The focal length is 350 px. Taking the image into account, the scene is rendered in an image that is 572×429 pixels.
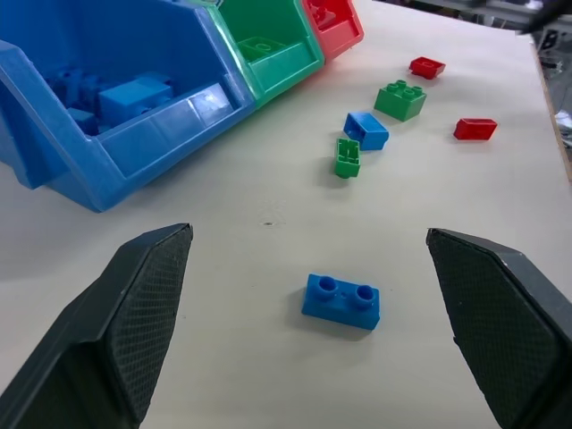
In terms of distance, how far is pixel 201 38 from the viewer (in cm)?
21.7

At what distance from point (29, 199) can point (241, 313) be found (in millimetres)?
133

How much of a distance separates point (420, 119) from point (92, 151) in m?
0.276

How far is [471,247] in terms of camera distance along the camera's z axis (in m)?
0.081

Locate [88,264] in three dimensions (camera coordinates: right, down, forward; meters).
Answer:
(-0.090, 0.022, 0.160)

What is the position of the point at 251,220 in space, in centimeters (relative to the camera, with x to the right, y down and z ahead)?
(-1.8, 0.2, 19.3)

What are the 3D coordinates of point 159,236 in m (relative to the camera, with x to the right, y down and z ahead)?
(-0.030, 0.005, 0.084)

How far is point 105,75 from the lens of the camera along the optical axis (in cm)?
26.6

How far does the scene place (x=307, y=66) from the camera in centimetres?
29.8

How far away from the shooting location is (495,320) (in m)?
0.071

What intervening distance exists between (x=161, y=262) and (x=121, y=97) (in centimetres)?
14.0

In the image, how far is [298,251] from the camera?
180mm

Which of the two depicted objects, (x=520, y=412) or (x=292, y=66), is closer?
(x=520, y=412)

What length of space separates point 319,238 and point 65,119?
0.130 meters

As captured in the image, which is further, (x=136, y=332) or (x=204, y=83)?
(x=204, y=83)

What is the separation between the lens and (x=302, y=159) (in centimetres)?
24.6

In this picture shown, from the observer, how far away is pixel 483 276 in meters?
0.076

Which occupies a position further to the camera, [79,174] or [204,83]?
[204,83]

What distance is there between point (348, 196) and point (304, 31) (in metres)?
0.173

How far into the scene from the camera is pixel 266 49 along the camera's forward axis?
29.0 cm

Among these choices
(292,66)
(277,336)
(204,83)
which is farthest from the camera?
(292,66)

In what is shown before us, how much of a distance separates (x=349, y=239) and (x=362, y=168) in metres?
0.076

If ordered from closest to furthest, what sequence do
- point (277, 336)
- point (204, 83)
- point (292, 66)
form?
point (277, 336) < point (204, 83) < point (292, 66)
